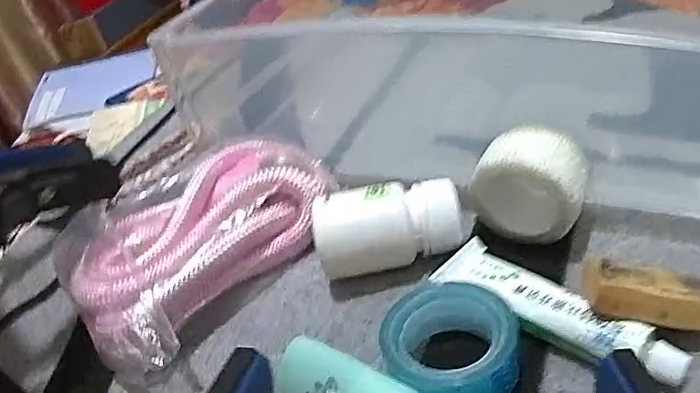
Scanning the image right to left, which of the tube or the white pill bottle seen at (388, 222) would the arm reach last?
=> the white pill bottle
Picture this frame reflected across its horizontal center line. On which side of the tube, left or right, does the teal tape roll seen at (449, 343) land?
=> left
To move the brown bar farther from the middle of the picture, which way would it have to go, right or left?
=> right
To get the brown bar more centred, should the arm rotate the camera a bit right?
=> yes
